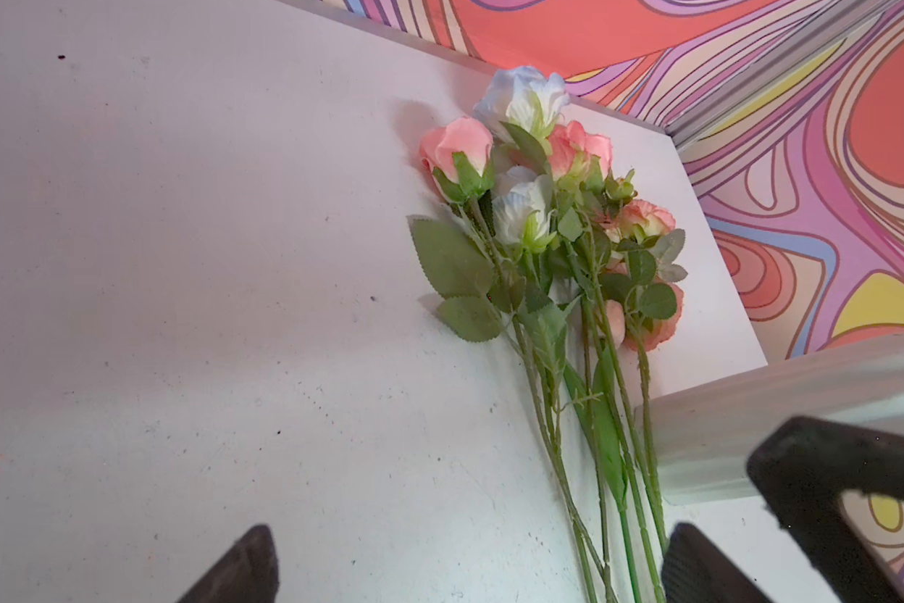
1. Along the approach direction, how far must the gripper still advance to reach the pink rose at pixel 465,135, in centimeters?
30.4 cm
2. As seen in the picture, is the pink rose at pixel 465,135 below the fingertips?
no
